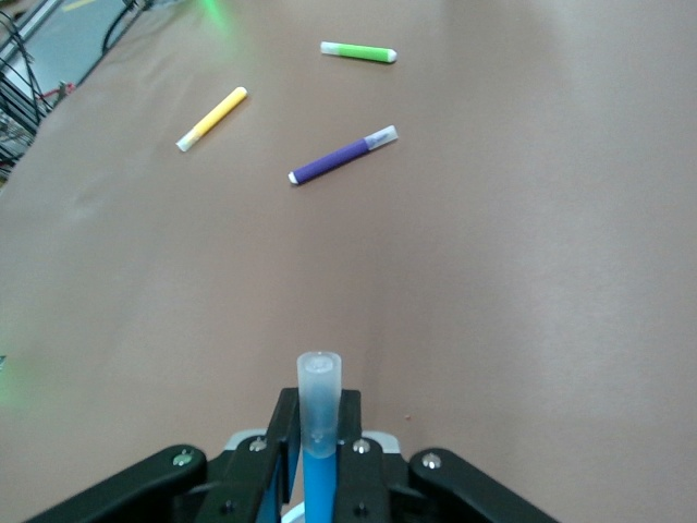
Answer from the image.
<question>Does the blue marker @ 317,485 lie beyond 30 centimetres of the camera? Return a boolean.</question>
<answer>False</answer>
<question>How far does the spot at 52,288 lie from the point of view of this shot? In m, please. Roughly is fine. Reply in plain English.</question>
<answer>The distance from the camera to the spot at 52,288 is 0.55 metres.</answer>
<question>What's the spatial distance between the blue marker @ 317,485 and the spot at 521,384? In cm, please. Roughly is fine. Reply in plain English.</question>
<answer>distance from the blue marker @ 317,485 to the spot at 521,384 is roughly 21 centimetres</answer>
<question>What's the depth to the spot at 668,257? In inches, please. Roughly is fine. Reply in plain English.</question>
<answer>From where the picture was taken, the spot at 668,257 is about 12 inches away.</answer>
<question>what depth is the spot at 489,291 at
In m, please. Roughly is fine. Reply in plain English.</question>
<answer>The distance between the lens and the spot at 489,291 is 0.35 metres.</answer>
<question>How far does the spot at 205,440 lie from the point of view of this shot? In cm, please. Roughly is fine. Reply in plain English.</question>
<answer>Measured from the camera, the spot at 205,440 is 36 centimetres away.</answer>
